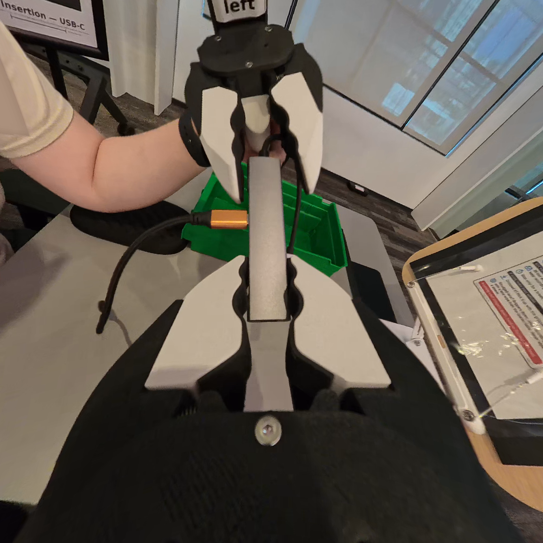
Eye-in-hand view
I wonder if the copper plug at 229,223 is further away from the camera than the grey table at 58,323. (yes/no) No.
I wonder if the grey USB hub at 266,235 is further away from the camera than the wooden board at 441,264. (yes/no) No.
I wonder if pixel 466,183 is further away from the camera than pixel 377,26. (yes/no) Yes.
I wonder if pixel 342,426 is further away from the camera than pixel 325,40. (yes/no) No.
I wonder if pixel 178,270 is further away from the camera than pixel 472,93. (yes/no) No.
